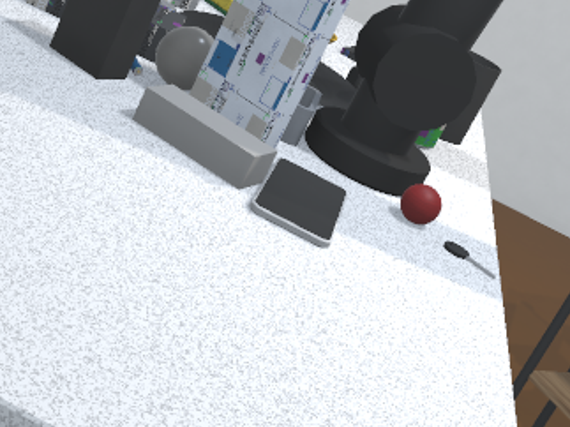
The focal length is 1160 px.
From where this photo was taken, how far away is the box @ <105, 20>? About 1084 mm from the camera.
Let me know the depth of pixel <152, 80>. Roughly 1176 mm.
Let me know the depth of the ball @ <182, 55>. Estimated at 1145 mm.
